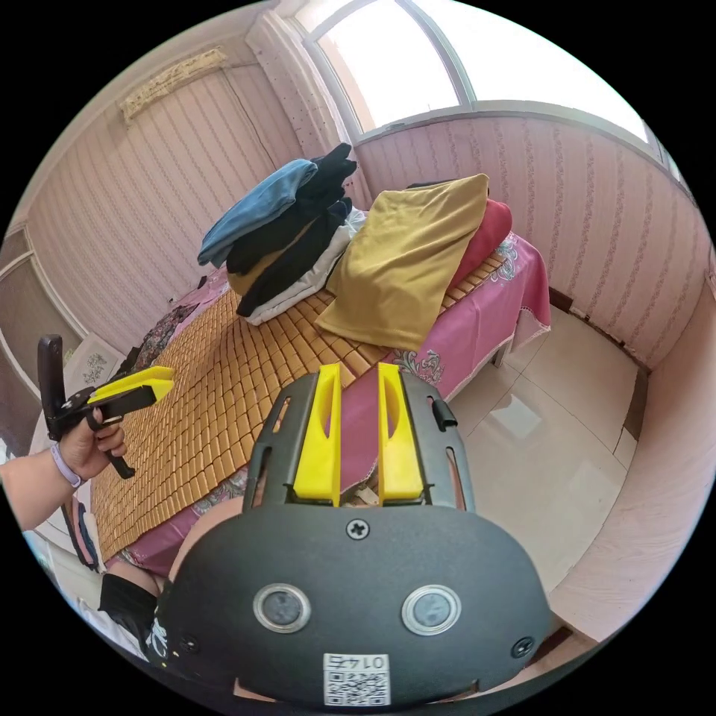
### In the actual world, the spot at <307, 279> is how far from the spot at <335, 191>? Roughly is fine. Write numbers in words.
one hundred ninety-five millimetres

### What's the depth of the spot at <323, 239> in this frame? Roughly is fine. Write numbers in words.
three hundred ninety-eight millimetres

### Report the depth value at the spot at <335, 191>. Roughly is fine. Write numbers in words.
three hundred seventeen millimetres

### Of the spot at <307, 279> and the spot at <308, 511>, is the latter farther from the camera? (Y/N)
N

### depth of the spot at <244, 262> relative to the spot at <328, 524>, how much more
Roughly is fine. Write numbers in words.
two hundred ninety-nine millimetres

